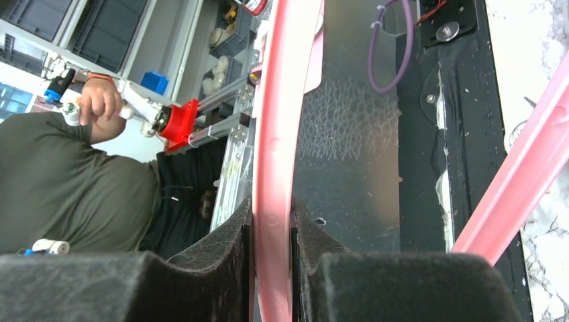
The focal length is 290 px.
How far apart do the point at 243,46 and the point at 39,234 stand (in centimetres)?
213.1

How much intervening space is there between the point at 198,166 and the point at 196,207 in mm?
145

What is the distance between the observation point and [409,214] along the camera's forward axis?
0.372 m

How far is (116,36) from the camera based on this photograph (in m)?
1.700

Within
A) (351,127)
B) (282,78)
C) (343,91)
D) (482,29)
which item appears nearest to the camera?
(282,78)

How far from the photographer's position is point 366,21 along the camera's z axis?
1.760ft

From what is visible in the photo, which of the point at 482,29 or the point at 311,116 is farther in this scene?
the point at 311,116

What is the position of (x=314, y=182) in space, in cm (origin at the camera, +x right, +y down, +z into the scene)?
(4.9, 3.4, 50.7)

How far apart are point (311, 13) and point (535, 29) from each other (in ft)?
1.258

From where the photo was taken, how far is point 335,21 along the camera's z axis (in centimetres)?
60.2

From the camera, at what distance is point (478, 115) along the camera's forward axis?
35.0 centimetres

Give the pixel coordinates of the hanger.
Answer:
(275, 168)

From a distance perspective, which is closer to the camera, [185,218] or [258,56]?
[258,56]

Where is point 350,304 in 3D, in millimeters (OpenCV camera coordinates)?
(7, 15, 30)

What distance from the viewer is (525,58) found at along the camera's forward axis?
0.332 meters

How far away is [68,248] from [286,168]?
94.5 cm

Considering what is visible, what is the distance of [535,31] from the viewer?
33.3 cm

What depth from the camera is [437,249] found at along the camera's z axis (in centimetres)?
33.5
